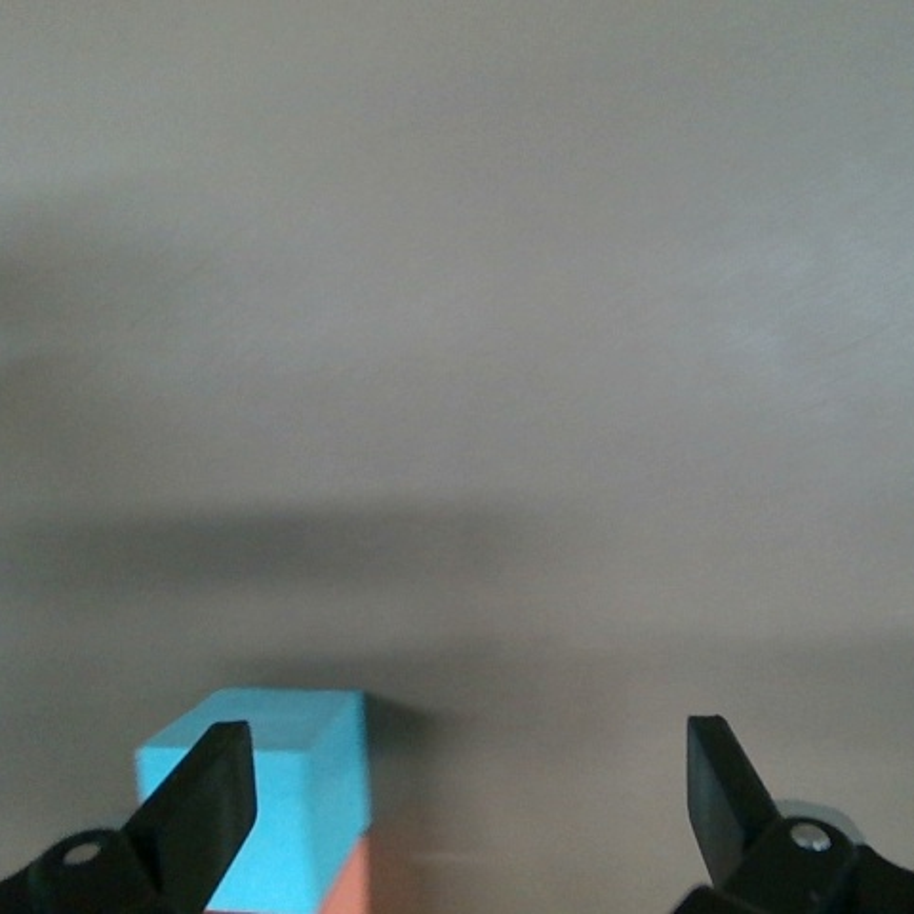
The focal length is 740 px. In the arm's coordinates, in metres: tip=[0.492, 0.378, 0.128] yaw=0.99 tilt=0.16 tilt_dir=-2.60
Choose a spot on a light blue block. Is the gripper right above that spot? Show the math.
Light blue block: pixel (311, 753)
Going straight down, the gripper lands at: (538, 595)
Gap right in the image ≈ -0.074 m
Gap up in the image ≈ -0.045 m
Image right, in the arm's axes = (cos(yaw), sin(yaw)) = (cos(0.99), sin(0.99)) = (0.549, 0.836)
Image up, in the arm's axes = (-sin(yaw), cos(yaw)) = (-0.836, 0.549)
Move = gap right × image right + gap up × image up = -0.074 × (0.549, 0.836) + (-0.045) × (-0.836, 0.549) = (-0.003, -0.087) m
Goal = tip + move = (0.492, 0.378) + (-0.003, -0.087) = (0.489, 0.291) m
Distance to move = √((-0.003)² + (-0.087)²) = 0.087 m
Lined up (within 0.02 m)? 0.087 ≥ 0.02, so no
